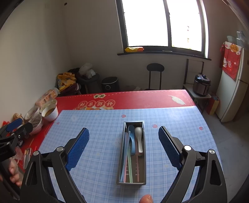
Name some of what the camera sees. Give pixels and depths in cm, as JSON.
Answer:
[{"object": "long metal utensil box", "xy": [144, 150], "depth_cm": 32.4}, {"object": "blue spoon", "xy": [132, 140], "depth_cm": 38.2}, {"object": "blue checked mat", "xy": [101, 129], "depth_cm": 47.4}, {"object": "white spoon", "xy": [139, 137], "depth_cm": 38.5}]

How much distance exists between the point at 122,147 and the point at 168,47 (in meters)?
1.460

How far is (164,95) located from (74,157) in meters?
0.674

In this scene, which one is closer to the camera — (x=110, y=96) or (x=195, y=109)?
(x=195, y=109)

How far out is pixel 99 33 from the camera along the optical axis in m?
1.030

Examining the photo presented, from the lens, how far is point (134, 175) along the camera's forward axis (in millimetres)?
276

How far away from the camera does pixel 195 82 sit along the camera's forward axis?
1012 millimetres

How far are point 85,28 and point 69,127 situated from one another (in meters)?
1.309

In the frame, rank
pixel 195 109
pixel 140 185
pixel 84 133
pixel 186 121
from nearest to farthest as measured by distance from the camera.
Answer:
pixel 84 133, pixel 140 185, pixel 186 121, pixel 195 109

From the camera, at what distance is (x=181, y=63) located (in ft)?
3.746

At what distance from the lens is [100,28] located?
99.6cm

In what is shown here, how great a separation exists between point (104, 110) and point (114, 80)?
78.3 centimetres

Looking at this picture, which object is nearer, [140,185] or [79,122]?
[140,185]

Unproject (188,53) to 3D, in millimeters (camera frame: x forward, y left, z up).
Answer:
(1122, -1063, 803)

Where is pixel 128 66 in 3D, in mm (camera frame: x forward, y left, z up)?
(1288, -75, 521)

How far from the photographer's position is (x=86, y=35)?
1051 millimetres

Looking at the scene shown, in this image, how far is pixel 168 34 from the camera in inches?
40.76

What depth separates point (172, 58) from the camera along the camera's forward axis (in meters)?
1.126
